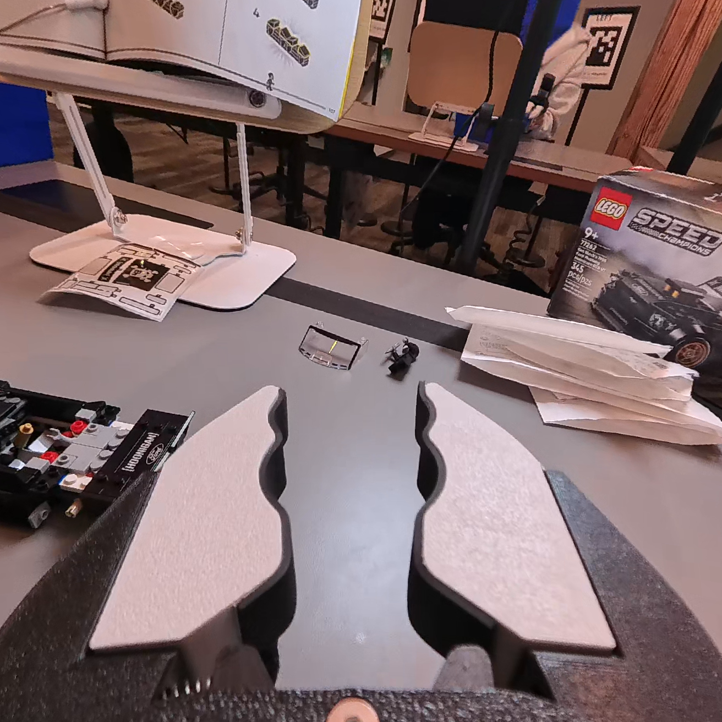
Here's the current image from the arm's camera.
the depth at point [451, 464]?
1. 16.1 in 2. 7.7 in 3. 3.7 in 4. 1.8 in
3
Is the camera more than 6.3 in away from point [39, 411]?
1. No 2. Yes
2
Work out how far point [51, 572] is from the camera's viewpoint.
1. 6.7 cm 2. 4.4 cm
1
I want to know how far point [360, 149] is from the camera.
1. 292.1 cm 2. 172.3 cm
2
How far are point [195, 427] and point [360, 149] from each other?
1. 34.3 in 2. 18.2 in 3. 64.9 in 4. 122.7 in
3
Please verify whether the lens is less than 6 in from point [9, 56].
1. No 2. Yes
1
